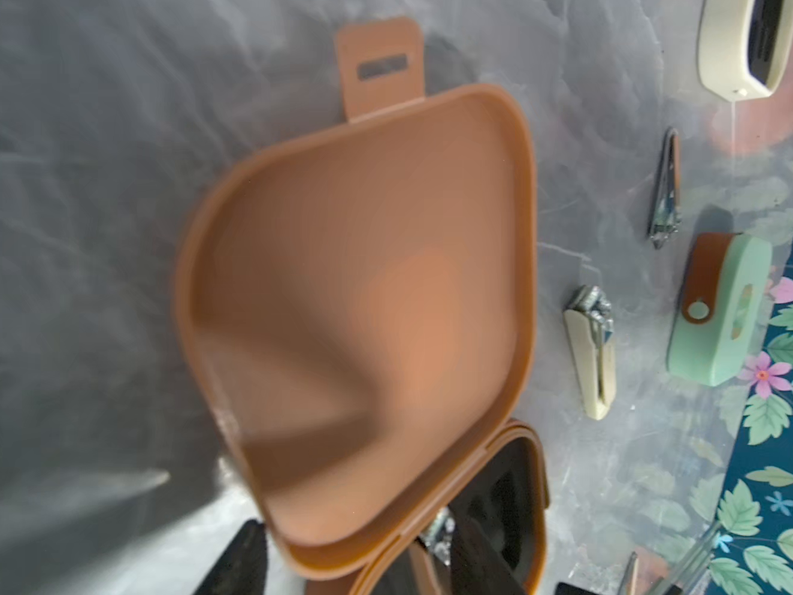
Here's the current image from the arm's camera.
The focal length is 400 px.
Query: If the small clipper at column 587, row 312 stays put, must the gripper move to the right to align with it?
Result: Yes.
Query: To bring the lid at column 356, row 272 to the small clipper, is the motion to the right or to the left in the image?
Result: Right.
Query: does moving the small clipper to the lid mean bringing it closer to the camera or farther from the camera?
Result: Closer.
